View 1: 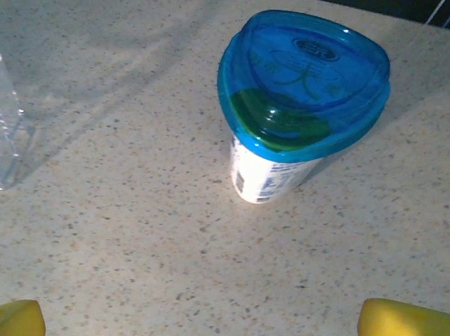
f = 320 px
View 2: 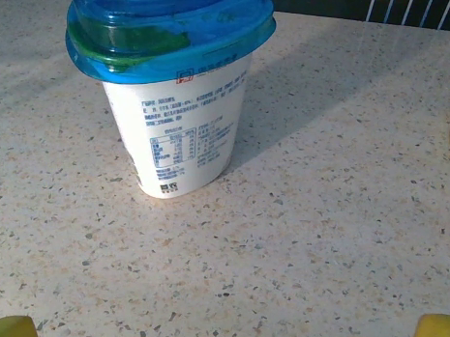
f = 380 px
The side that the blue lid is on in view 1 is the right.
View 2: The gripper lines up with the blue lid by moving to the left.
